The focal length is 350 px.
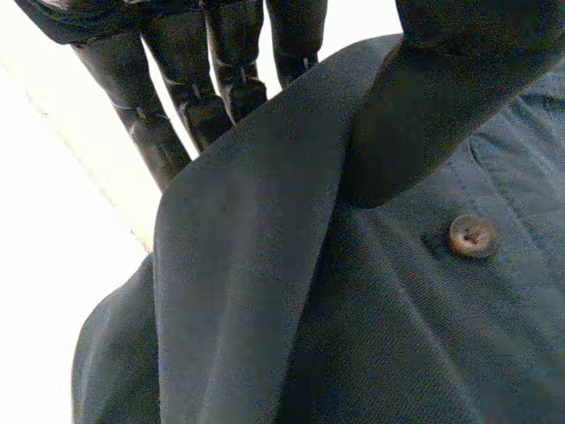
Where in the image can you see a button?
(471,236)

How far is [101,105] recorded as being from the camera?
1.557 ft

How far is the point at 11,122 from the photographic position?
0.410 meters

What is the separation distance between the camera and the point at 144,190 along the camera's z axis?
1.571ft

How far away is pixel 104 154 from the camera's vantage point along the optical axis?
18.79 inches

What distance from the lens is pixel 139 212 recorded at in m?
0.476

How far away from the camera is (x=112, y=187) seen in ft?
1.564

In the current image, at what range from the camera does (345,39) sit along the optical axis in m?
0.465

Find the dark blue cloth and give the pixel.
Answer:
[352,310]

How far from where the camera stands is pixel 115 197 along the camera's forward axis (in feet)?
1.561
